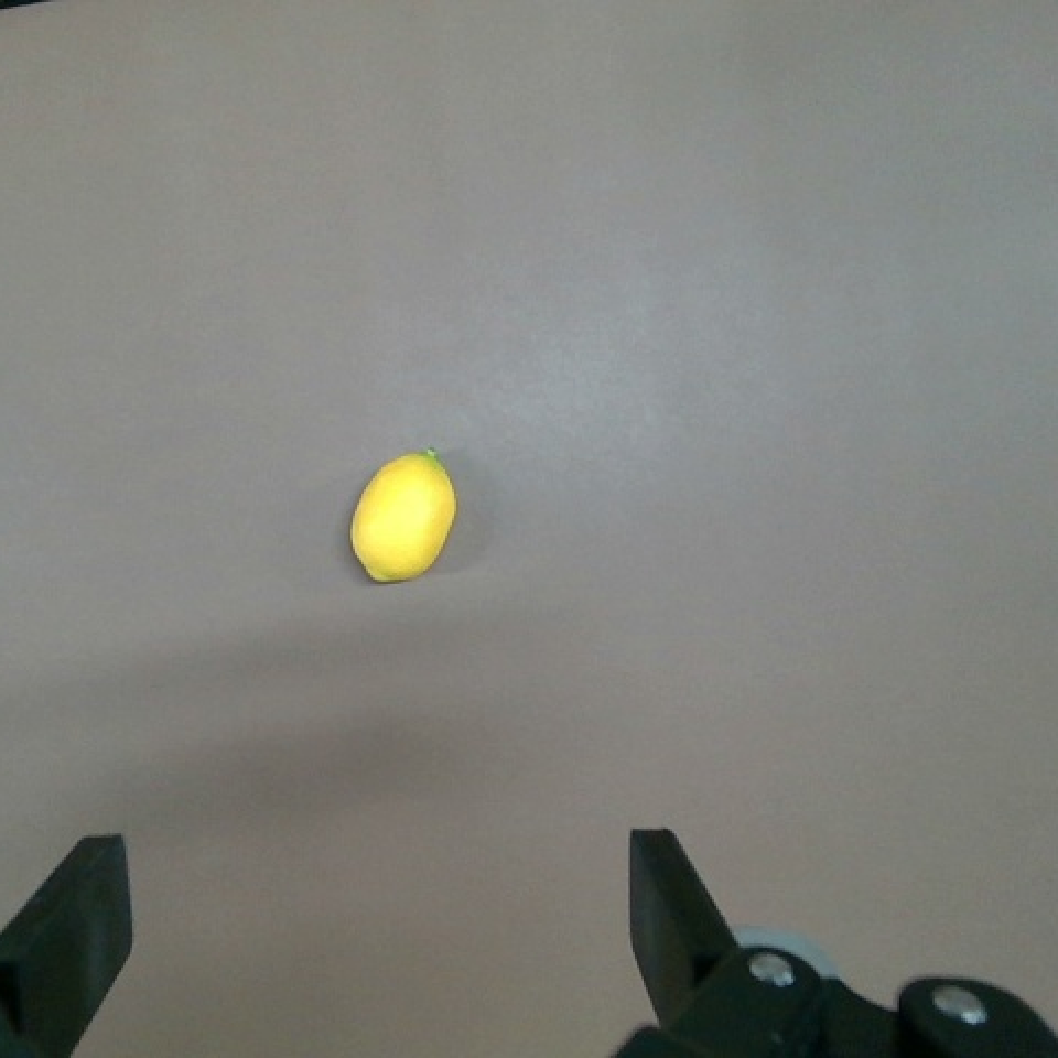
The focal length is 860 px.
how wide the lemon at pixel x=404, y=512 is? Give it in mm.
71
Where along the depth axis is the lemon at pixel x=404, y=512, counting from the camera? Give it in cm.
53.8
